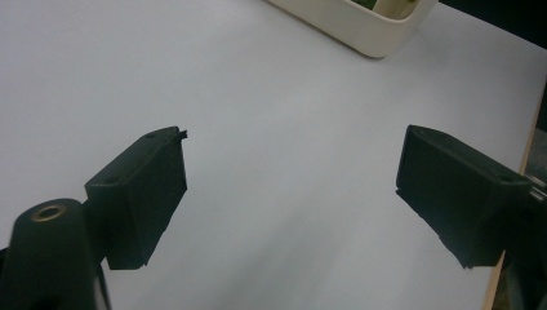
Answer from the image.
Query: How far into the scene is point x=47, y=110, counting from the camera?
(A) 0.215 meters (B) 0.102 meters (C) 0.148 meters
Result: (A) 0.215 meters
Query: How far into the scene is point x=176, y=85, counting from the camera?
(A) 0.749 meters (B) 0.249 meters (C) 1.301 meters (D) 0.431 meters
Result: (B) 0.249 meters
Query: How far into the scene is the tray at pixel x=361, y=32, counting from the camera?
(A) 0.604 meters (B) 0.292 meters (C) 1.247 meters (D) 2.574 meters
Result: (B) 0.292 meters
Query: How far into the scene is point x=320, y=204, counting from the camera?
(A) 0.199 meters (B) 0.123 meters
Result: (A) 0.199 meters
Query: How far into the scene is point x=527, y=66, counting from the camera?
(A) 0.352 meters (B) 0.758 meters
Result: (A) 0.352 meters
Query: How far into the scene is point x=497, y=69, counting from the camera?
(A) 0.339 meters (B) 0.715 meters
Result: (A) 0.339 meters
Query: Distance of point x=118, y=202 from the lens?
(A) 0.067 meters (B) 0.044 meters
Result: (A) 0.067 meters
Query: Estimate depth: point x=292, y=120.
(A) 0.111 meters (B) 0.243 meters
Result: (B) 0.243 meters
